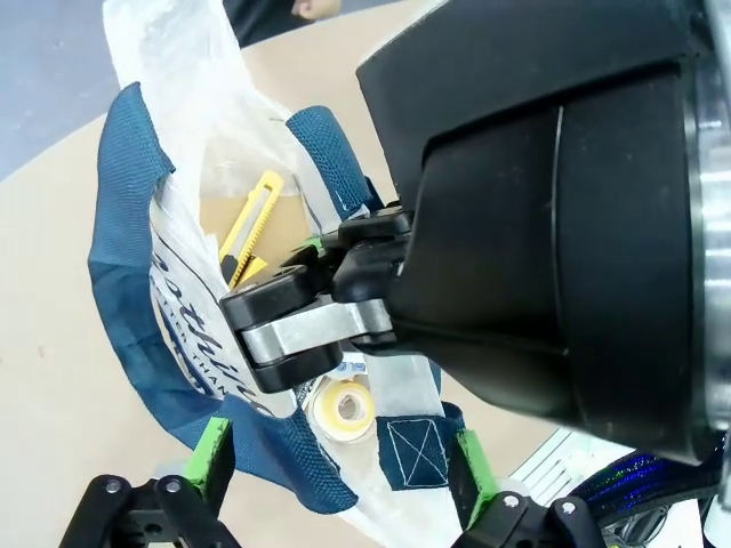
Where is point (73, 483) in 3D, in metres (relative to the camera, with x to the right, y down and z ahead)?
(-0.323, 0.226, 0.337)

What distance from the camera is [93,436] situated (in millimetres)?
345

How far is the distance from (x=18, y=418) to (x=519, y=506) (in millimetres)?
493

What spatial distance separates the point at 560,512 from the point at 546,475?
473 mm

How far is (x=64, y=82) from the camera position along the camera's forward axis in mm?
950

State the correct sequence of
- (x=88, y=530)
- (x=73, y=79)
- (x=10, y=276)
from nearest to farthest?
(x=88, y=530) < (x=10, y=276) < (x=73, y=79)

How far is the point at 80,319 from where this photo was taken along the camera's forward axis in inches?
13.52

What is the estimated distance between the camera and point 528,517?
0.276 ft

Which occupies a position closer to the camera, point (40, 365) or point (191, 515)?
point (191, 515)

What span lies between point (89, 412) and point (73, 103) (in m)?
1.100

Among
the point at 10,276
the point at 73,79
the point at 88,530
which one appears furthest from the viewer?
the point at 73,79

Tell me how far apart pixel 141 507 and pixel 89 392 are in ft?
1.153

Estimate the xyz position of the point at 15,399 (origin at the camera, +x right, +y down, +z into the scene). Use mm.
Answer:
(-384, 131, 323)

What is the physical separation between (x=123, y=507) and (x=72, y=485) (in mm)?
410

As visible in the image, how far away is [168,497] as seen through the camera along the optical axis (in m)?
0.082

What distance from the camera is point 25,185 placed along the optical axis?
32.5cm

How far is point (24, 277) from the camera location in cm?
32.8

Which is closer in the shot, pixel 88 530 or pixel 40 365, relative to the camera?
pixel 88 530

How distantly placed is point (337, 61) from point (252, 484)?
1.486ft

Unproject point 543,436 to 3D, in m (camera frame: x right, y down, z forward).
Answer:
(0.222, 0.196, 0.459)

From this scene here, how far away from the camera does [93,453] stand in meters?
0.344

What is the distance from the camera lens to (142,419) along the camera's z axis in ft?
1.171
